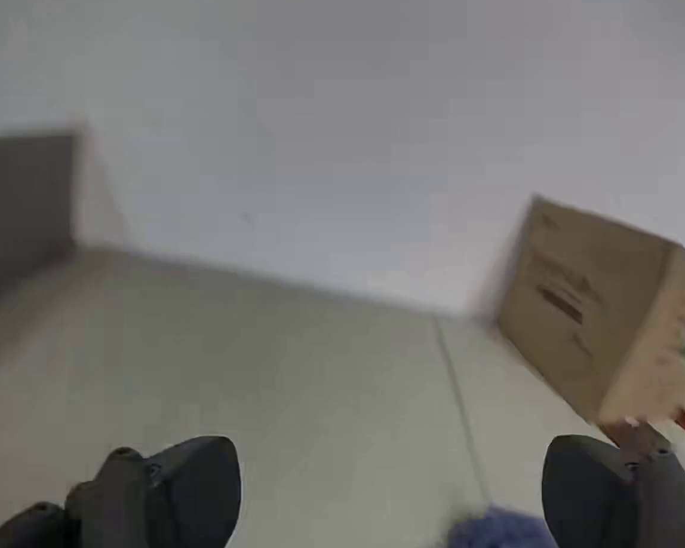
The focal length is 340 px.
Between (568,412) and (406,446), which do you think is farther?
(568,412)

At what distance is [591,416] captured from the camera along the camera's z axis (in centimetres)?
64.8

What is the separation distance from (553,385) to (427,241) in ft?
1.955

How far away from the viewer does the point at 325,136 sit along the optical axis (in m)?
0.951

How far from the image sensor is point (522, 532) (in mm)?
344

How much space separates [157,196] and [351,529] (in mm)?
1025

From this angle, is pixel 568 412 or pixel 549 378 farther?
pixel 549 378

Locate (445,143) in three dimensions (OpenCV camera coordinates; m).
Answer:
(0.307, -0.410, 0.970)

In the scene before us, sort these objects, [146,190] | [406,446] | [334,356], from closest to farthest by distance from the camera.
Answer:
[406,446] < [334,356] < [146,190]

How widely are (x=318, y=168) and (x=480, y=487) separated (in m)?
0.896

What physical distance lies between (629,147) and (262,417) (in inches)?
60.82

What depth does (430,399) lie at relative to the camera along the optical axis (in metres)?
0.675

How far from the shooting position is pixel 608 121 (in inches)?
37.10

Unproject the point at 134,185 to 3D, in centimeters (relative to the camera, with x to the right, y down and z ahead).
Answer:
(-67.5, -28.5, 95.2)

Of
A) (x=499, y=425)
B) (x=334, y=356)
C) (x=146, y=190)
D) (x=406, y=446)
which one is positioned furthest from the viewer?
(x=146, y=190)

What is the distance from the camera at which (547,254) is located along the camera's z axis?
0.977 m

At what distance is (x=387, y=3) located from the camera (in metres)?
0.822

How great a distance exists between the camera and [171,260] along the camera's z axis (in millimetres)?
1037

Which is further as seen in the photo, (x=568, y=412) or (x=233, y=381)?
(x=568, y=412)

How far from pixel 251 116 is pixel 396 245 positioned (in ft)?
1.956

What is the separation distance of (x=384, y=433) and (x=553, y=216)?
0.899 meters

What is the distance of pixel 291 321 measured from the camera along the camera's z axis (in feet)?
2.873

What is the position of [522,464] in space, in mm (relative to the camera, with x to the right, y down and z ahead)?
(331, 360, 510)
